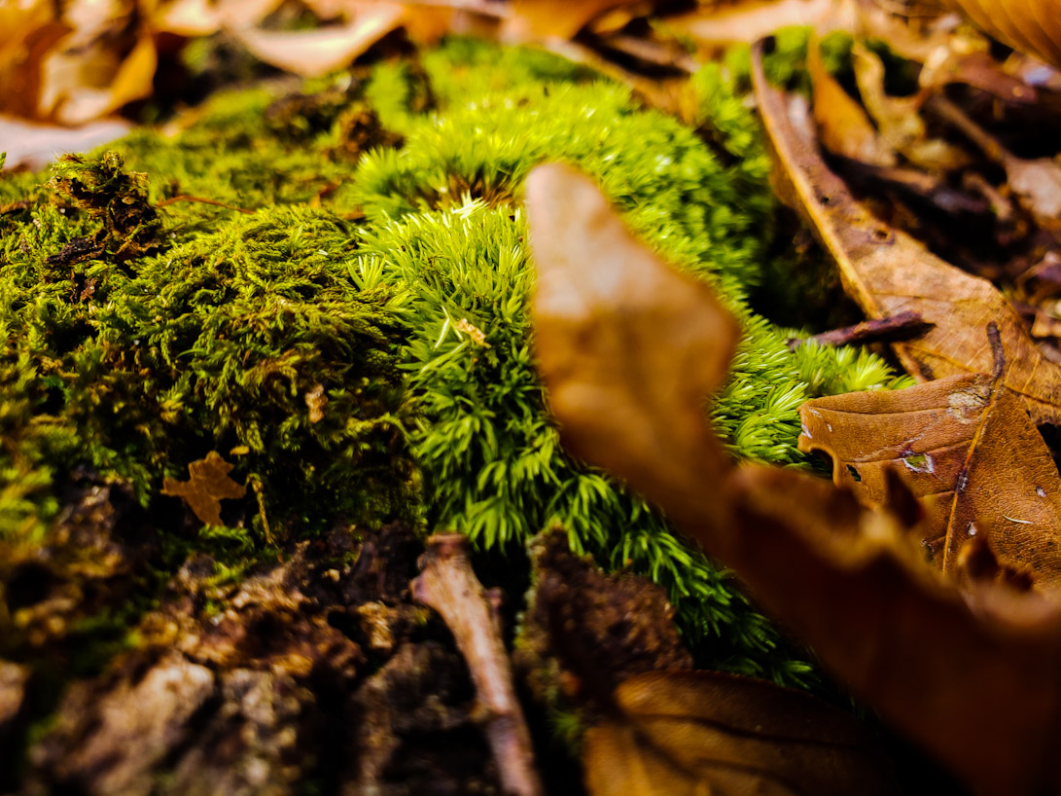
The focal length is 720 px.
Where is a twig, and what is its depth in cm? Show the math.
Location: (871, 331)
Endpoints: (789, 343), (934, 324)
Apparent span = sqrt((934 - 789)**2 + (343 - 324)**2) = 146 px
True span ~ 2.2 cm
Depth = focal length * true span / apparent span = 720 * 2.2 / 146 = 10.8 cm
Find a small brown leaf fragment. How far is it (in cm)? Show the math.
Location: (843, 118)
Endpoints: (807, 44), (874, 164)
Apparent span = sqrt((874 - 807)**2 + (164 - 44)**2) = 137 px
True span ~ 2.8 cm
Depth = focal length * true span / apparent span = 720 * 2.8 / 137 = 14.7 cm
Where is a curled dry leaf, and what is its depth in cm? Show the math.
Location: (644, 332)
Endpoints: (543, 166), (698, 482)
Apparent span = sqrt((698 - 543)**2 + (482 - 166)**2) = 352 px
True span ~ 3.0 cm
Depth = focal length * true span / apparent span = 720 * 3.0 / 352 = 6.1 cm
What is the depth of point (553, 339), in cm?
6.3
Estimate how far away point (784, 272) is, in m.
0.131
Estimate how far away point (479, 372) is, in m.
0.082
